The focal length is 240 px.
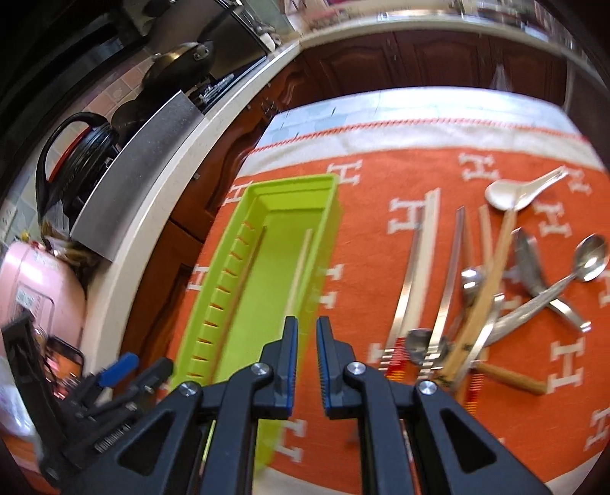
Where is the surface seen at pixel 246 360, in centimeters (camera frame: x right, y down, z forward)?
(-6.0, 10.0, 21.7)

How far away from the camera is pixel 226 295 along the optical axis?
0.814 ft

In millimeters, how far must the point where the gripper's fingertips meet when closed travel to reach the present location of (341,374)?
51

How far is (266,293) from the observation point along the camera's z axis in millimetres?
244

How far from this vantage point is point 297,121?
15.91 inches

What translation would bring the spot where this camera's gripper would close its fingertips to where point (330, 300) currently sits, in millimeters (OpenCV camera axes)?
(22, -2, 83)

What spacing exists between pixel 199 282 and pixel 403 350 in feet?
0.866

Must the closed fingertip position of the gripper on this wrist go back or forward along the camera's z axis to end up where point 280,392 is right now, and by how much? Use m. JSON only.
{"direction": "back", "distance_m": 0.056}

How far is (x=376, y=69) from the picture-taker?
619 mm

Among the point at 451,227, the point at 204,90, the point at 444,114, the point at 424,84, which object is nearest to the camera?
the point at 451,227

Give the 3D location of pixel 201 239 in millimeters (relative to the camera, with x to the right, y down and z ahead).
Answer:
(-192, -42, 398)

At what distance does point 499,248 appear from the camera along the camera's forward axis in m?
0.147

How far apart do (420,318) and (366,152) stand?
22.1 cm

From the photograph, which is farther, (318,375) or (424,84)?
(424,84)

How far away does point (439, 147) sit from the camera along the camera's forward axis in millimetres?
234

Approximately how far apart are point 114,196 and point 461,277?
45.7 cm

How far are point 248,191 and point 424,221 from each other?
0.659ft

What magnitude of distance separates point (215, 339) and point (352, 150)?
0.296 meters

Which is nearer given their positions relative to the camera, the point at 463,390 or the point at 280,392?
the point at 280,392

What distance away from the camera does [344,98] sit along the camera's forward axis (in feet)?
1.271

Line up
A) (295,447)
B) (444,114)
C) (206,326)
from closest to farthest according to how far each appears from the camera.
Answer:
(295,447)
(206,326)
(444,114)

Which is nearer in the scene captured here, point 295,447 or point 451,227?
point 295,447

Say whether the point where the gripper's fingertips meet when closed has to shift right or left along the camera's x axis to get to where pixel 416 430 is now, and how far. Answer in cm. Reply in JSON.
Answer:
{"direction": "right", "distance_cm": 3.6}

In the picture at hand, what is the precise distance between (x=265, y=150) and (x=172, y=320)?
1.135 ft

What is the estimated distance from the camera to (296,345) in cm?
9.9

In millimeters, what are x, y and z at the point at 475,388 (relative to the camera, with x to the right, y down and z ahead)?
(130, 97, 123)

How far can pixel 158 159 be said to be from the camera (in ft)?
1.072
